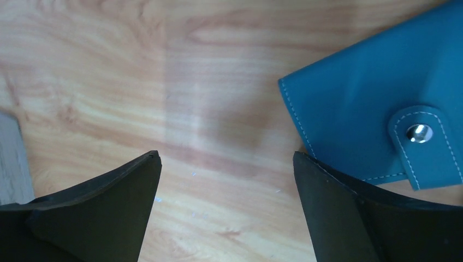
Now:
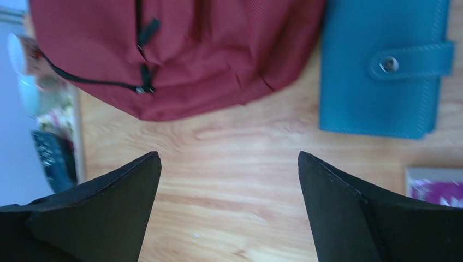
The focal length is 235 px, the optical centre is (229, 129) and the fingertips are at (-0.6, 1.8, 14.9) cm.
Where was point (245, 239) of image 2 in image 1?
[243, 217]
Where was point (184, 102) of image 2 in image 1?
out of view
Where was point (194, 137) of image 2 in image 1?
[187, 35]
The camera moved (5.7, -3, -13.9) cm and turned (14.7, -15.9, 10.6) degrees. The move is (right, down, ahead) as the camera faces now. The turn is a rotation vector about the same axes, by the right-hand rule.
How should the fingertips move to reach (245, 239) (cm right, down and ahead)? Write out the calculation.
Match in image 1: (243, 217)
Lens distortion: small
Without the rotation = (243, 217) rotated by (-14.7, 15.9, -10.6) degrees = (346, 293)
Parallax in x = 346 - 245 = 101 px
Pixels from centre = 346 - 229 = 117 px
Depth = (focal length * move right - pixels from centre * move ahead) / parallax = (235 * 5.7 - 117 * (-13.9)) / 101 = (1339.5 - (-1626.3)) / 101 = 2965.8 / 101 = 29.4 cm
Right of the camera = (x - centre x) * depth / focal length = (245 - 229) * 29.4 / 235 = 2.0 cm
Down from the camera = (y - centre y) * depth / focal length = (239 - 129) * 29.4 / 235 = 13.8 cm
Offset = (right, down, depth) - fingertips = (2.0, 13.8, 29.4) - (-0.6, 1.8, 14.9) = (2.6, 12.0, 14.5) cm
If I closed now, would that point be between the fingertips? no
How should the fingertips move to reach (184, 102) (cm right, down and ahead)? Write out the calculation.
Match in image 1: out of view, so can't triangulate
Depth: about 25.2 cm
Right of the camera = (x - centre x) * depth / focal length = (184 - 229) * 25.2 / 235 = -4.8 cm
Down from the camera = (y - centre y) * depth / focal length = (102 - 129) * 25.2 / 235 = -2.9 cm
Offset = (right, down, depth) - fingertips = (-4.8, -2.9, 25.2) - (-0.6, 1.8, 14.9) = (-4.2, -4.7, 10.3) cm
If I closed now, would that point be between the fingertips? no
